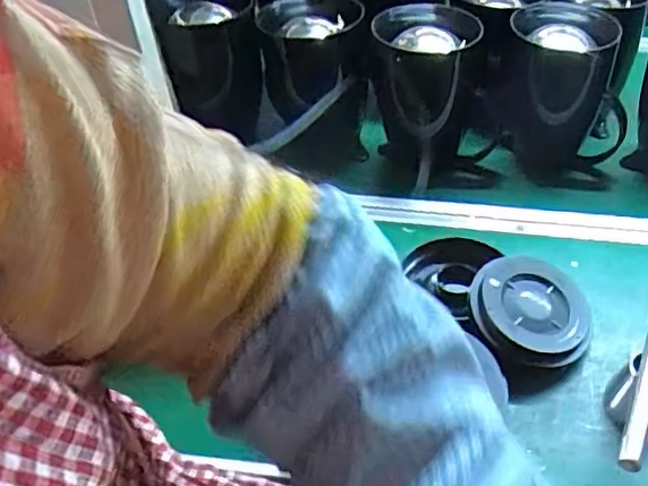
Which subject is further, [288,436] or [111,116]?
[288,436]

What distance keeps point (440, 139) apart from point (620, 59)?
254mm

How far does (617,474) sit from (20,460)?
1.476 feet

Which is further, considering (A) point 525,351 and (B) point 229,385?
(A) point 525,351

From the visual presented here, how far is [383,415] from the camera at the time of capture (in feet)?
0.919

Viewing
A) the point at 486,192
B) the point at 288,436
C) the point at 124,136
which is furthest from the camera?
the point at 486,192

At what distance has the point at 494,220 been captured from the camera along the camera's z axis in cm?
75.3

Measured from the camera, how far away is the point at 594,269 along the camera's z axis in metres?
0.687

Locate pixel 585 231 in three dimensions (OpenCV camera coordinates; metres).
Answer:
(0.310, -0.013, 0.728)

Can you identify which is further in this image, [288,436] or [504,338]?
[504,338]

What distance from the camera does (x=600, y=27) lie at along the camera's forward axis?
756 mm

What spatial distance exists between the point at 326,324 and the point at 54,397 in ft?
0.357

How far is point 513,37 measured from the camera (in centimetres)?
74.5

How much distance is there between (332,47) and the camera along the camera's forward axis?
31.18 inches

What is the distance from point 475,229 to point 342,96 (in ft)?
0.809

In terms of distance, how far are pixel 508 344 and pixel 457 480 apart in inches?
12.72

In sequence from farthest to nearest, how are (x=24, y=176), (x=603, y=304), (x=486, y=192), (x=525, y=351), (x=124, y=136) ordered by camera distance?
(x=486, y=192) → (x=603, y=304) → (x=525, y=351) → (x=124, y=136) → (x=24, y=176)

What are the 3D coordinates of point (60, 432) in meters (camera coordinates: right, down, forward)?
(-0.091, 0.068, 0.257)

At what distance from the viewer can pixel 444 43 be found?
75.1 cm

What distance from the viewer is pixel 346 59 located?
2.608ft

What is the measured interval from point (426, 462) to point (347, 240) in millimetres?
108

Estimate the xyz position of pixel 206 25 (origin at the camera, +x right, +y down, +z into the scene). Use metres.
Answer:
(-0.141, -0.279, 0.873)

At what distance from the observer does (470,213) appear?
2.505 ft
